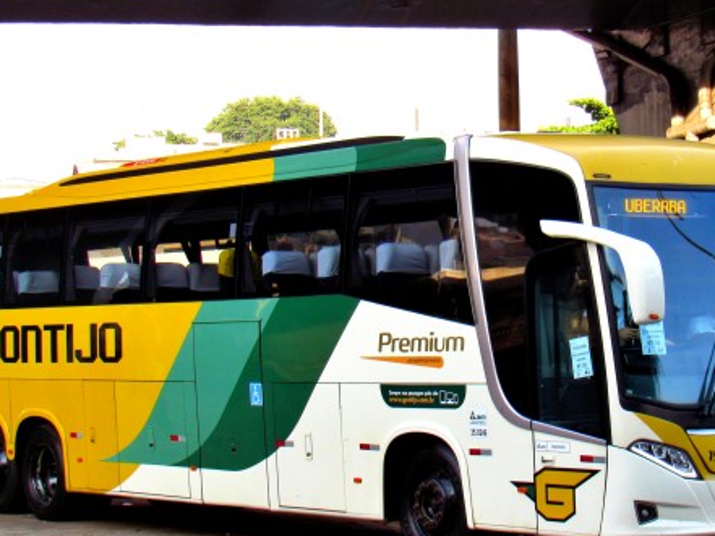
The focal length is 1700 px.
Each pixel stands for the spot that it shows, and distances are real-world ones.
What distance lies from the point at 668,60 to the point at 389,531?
12.5 meters

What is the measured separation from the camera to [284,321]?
1495 centimetres

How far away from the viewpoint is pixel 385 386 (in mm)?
13929

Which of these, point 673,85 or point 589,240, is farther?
point 673,85

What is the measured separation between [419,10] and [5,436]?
10.6m

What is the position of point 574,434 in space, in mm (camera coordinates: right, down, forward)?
(1562, 1201, 12199)

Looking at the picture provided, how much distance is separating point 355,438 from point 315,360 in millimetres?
819

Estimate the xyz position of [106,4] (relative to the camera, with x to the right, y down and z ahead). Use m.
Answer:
(-3.62, -3.80, 24.67)

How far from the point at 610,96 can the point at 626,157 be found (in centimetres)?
1753

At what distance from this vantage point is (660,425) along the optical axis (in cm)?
1182

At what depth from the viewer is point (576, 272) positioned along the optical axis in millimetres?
12303

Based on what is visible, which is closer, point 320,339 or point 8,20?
point 320,339

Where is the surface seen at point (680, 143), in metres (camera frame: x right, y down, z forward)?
(2.53, -0.98, 13.29)

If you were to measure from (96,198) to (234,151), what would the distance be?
2.35 meters

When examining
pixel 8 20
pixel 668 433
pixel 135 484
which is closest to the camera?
pixel 668 433

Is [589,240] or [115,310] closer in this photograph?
[589,240]

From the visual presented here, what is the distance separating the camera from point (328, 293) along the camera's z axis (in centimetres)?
1450

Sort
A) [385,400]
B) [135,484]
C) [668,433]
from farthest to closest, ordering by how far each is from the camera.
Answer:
[135,484] > [385,400] > [668,433]

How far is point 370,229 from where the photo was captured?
1412 centimetres

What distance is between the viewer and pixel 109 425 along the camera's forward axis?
57.1 feet

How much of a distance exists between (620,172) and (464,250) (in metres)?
1.40

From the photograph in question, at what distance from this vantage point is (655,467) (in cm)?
1179

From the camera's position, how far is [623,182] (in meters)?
12.5
